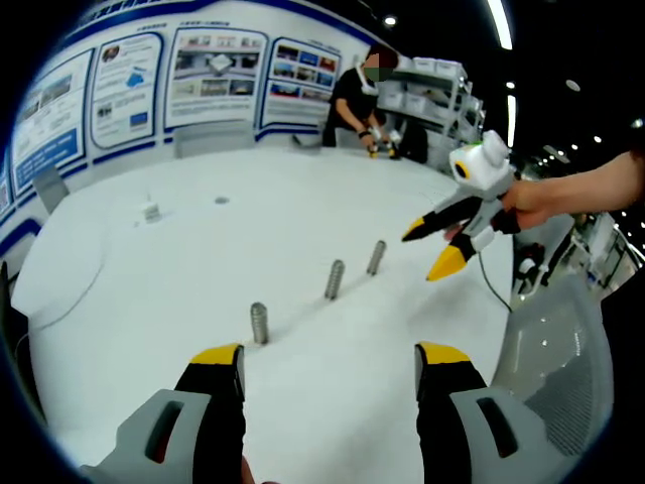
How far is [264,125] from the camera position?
1967 mm

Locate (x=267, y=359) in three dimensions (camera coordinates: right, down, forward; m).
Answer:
(-0.058, 0.112, 0.187)

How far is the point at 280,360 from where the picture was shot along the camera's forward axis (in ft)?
0.619

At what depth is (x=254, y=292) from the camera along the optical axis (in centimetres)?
25.5

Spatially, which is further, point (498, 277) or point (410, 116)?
point (410, 116)

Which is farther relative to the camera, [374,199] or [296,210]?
[374,199]

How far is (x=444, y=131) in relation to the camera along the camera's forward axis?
66.74 inches

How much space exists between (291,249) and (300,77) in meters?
2.428

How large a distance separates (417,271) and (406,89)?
390.8 centimetres

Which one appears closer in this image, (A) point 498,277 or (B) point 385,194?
(A) point 498,277

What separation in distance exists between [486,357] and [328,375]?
0.737ft

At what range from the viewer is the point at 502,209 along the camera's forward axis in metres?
0.195

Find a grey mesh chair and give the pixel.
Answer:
(543, 333)

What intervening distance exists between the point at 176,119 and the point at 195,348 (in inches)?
81.35

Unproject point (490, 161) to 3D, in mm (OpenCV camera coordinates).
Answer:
(191, -99, 179)

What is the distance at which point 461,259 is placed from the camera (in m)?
0.191

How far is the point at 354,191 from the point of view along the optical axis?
0.633 metres

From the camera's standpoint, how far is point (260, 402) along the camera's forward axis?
148mm
